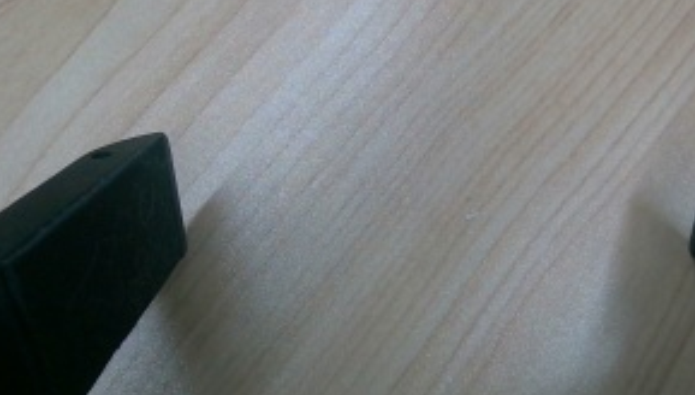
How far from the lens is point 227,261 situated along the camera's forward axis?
0.319 feet

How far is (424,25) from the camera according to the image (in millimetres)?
110

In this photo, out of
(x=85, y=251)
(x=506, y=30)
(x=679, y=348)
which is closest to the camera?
(x=85, y=251)

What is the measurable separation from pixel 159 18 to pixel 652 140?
4.21 inches

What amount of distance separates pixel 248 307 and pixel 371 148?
37 mm

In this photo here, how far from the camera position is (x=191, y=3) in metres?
0.117

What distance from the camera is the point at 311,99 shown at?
10.7cm

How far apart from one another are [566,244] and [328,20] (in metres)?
0.068

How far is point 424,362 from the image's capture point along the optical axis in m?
0.088

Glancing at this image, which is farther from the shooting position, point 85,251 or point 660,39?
point 660,39

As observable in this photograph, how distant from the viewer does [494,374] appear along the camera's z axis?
0.087 m

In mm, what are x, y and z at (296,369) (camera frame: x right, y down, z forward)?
(-8, 28, 90)

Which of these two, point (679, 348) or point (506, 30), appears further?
point (506, 30)

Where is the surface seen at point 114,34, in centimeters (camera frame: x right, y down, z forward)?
(-5.0, -3.5, 11.6)

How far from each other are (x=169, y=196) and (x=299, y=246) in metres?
0.025

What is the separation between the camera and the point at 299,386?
8.9cm

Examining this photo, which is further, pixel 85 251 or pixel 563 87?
pixel 563 87

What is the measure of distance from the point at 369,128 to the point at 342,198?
0.60 inches

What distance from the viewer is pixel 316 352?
0.091 meters

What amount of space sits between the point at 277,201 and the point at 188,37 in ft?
0.142

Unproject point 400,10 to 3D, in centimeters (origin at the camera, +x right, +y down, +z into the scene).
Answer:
(1.2, -4.1, 11.2)

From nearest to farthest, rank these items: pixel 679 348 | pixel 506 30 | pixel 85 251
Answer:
pixel 85 251 → pixel 679 348 → pixel 506 30

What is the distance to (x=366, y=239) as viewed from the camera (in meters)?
0.096
